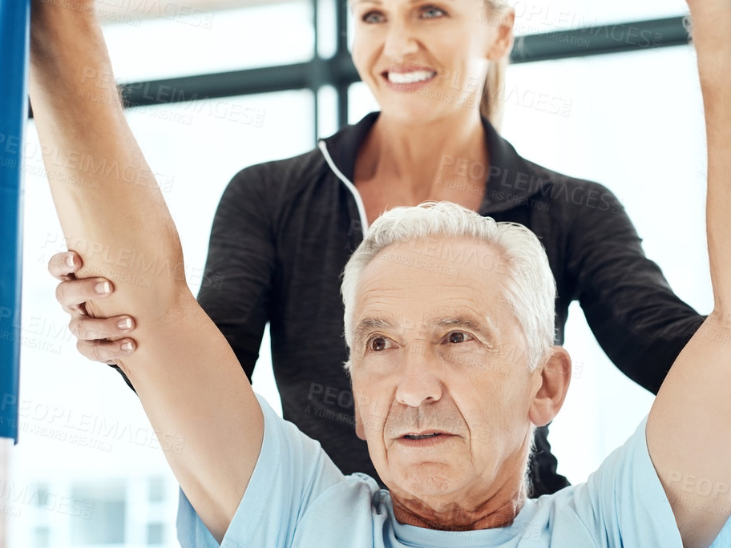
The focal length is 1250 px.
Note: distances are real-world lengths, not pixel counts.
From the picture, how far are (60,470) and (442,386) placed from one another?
2.42 metres

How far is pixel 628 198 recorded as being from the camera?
10.9ft

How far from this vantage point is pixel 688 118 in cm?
334

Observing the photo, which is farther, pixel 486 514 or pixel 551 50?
pixel 551 50

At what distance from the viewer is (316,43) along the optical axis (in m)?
3.68

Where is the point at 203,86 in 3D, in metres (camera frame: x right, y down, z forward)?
(-0.49, -0.57, 3.83)

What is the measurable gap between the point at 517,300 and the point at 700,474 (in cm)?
36

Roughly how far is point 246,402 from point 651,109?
207cm

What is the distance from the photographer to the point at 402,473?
1.66 m

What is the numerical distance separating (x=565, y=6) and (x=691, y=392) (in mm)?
2215

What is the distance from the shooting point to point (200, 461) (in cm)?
163

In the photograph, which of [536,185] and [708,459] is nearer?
[708,459]

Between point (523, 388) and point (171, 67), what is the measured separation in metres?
2.46

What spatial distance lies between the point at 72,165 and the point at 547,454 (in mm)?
1022

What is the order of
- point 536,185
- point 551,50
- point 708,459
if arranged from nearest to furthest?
point 708,459 → point 536,185 → point 551,50

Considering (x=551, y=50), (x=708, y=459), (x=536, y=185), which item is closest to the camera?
(x=708, y=459)

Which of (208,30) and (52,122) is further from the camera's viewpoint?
(208,30)

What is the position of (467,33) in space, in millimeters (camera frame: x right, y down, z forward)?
(183, -430, 2222)

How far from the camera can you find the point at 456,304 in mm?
1706

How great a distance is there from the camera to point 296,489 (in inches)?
66.9

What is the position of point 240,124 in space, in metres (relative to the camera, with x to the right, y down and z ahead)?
(-0.38, -0.45, 3.81)

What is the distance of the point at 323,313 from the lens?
224 cm

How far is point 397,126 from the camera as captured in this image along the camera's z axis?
230 cm
